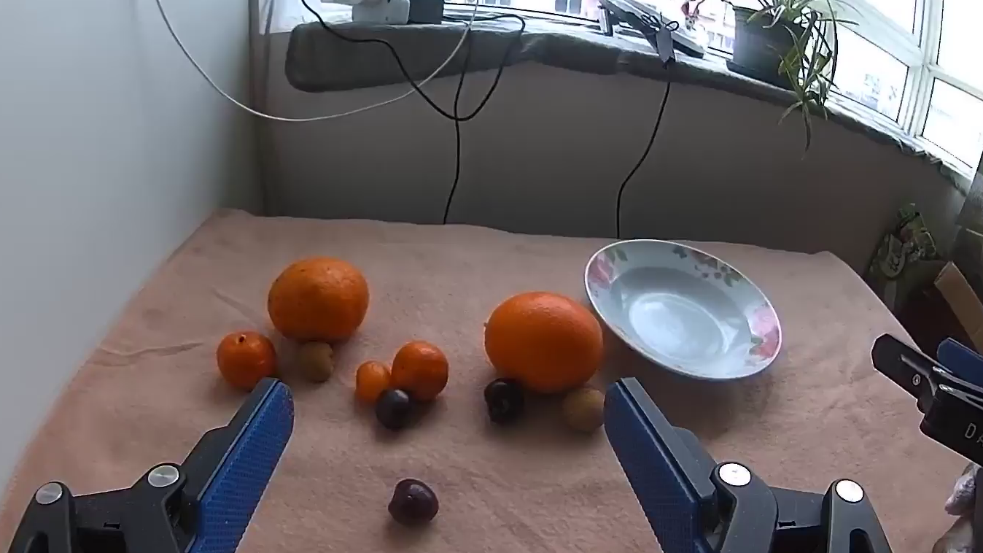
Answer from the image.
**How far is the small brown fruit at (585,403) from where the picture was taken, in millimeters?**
Depth: 251 millimeters.

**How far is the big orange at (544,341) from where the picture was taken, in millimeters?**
Depth: 258 millimeters.

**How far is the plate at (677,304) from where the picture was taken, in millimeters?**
Depth: 360 millimeters.

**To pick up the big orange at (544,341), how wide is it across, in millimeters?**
Around 74 millimeters, I'd say.

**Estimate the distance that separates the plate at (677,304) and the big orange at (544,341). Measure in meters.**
My estimate is 0.18 meters.

